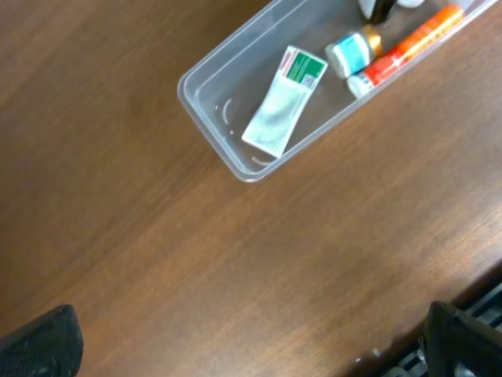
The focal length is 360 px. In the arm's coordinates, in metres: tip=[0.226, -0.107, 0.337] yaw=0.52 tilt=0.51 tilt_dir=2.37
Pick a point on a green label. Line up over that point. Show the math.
Green label: at (306, 66)
Going straight down, the gripper lands at: (297, 234)
Offset right in the image: about 0.010 m
Offset up in the image: about 0.196 m
Image right, in the arm's axes = (cos(yaw), sin(yaw)) = (cos(0.52), sin(0.52)) = (0.868, 0.497)
Image up, in the arm's axes = (-sin(yaw), cos(yaw)) = (-0.497, 0.868)
Move = offset right * image right + offset up * image up = 0.010 * (0.868, 0.497) + 0.196 * (-0.497, 0.868) = (-0.089, 0.175) m
Goal = tip + move = (0.226, -0.107) + (-0.089, 0.175) = (0.137, 0.068) m
Length of the move = sqrt((-0.089)^2 + 0.175^2) = 0.196 m
Lined up before the move (within 0.02 m)? 0.196 >= 0.02, so no
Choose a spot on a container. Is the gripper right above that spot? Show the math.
Container: at (224, 86)
Going straight down, the gripper lands at: (297, 234)
Offset right in the image: about -0.088 m
Offset up in the image: about 0.177 m
Image right, in the arm's axes = (cos(yaw), sin(yaw)) = (cos(0.52), sin(0.52)) = (0.868, 0.497)
Image up, in the arm's axes = (-sin(yaw), cos(yaw)) = (-0.497, 0.868)
Move = offset right * image right + offset up * image up = -0.088 * (0.868, 0.497) + 0.177 * (-0.497, 0.868) = (-0.164, 0.110) m
Goal = tip + move = (0.226, -0.107) + (-0.164, 0.110) = (0.062, 0.003) m
Length of the move = sqrt((-0.164)^2 + 0.110^2) = 0.197 m
Lined up (within 0.02 m)? 0.197 >= 0.02, so no
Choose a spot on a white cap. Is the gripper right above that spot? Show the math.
White cap: at (359, 83)
Going straight down, the gripper lands at: (297, 234)
Offset right in the image: about 0.069 m
Offset up in the image: about 0.173 m
Image right, in the arm's axes = (cos(yaw), sin(yaw)) = (cos(0.52), sin(0.52)) = (0.868, 0.497)
Image up, in the arm's axes = (-sin(yaw), cos(yaw)) = (-0.497, 0.868)
Move = offset right * image right + offset up * image up = 0.069 * (0.868, 0.497) + 0.173 * (-0.497, 0.868) = (-0.026, 0.184) m
Goal = tip + move = (0.226, -0.107) + (-0.026, 0.184) = (0.200, 0.077) m
Length of the move = sqrt((-0.026)^2 + 0.184^2) = 0.186 m
Lined up (within 0.02 m)? 0.186 >= 0.02, so no
